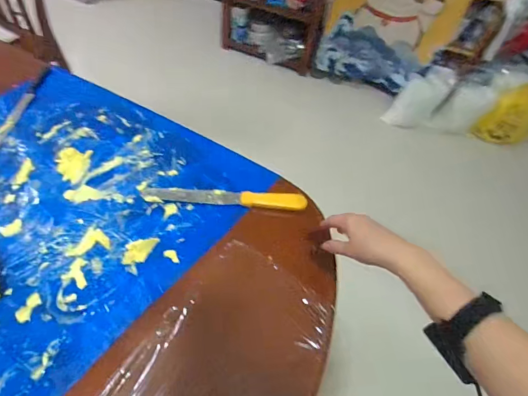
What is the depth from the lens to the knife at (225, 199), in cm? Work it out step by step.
Edge pixels: (143, 195), (307, 202)
Physical size across the view: about 33.2 cm
Apparent size = sqrt((307 - 143)^2 + (202 - 195)^2) = 164 px
Focal length: about 350 px
Distance = focal length * physical size / apparent size = 350 * 33.2 / 164 = 70.9 cm
